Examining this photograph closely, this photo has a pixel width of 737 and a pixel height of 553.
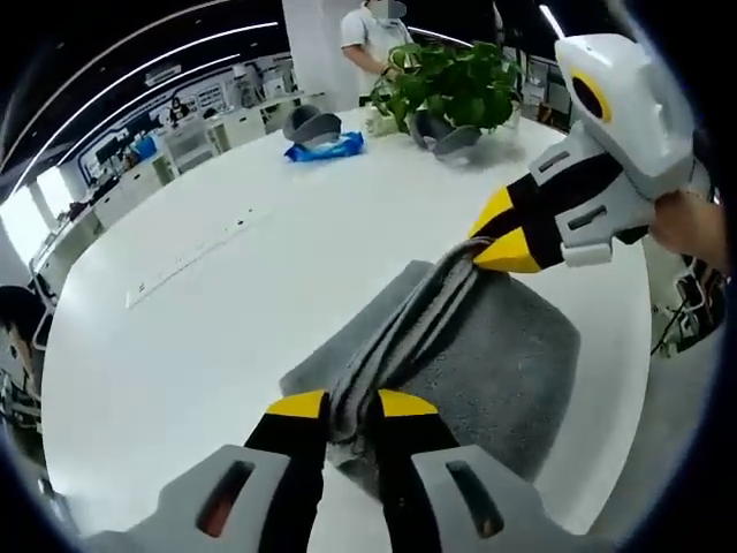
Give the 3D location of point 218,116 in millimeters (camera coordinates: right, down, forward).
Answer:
(-1693, -1930, 2025)

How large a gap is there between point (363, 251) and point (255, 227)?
17.4cm

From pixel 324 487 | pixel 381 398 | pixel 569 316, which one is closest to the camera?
pixel 381 398

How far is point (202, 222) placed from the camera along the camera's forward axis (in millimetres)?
364

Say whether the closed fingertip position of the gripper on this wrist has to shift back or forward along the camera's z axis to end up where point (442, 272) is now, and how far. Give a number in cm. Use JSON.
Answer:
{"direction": "forward", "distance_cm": 3.1}

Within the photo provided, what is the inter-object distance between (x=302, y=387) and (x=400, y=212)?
252 mm

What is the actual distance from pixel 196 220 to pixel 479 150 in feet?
2.150

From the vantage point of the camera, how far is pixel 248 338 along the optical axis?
0.208 m

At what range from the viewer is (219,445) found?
0.139 m

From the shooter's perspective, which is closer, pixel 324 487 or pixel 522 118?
pixel 324 487

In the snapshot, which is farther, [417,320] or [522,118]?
[522,118]

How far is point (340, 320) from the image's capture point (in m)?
0.213

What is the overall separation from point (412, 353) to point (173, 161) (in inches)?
105.52

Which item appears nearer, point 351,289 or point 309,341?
point 309,341

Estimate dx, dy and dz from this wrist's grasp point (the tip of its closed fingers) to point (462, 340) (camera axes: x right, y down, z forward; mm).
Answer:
(70, -10, 26)

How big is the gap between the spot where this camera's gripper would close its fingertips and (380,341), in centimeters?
2.2

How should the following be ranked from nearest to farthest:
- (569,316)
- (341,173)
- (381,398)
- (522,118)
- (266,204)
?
(381,398) → (569,316) → (266,204) → (341,173) → (522,118)

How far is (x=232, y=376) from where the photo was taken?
0.597 ft

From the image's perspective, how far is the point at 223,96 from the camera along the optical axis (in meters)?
3.854

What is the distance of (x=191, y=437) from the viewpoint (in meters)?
0.140

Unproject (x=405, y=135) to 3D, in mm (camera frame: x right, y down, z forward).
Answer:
(121, -394, 573)

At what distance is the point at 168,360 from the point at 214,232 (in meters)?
0.221

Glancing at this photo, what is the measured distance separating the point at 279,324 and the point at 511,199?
218mm

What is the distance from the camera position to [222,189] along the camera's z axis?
1.478 feet

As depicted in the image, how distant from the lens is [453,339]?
15.0 centimetres

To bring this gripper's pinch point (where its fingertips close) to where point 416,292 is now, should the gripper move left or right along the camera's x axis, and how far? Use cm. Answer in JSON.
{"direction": "right", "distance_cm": 3.5}

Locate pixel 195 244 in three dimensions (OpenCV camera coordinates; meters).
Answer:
(-0.265, -0.057, 0.321)
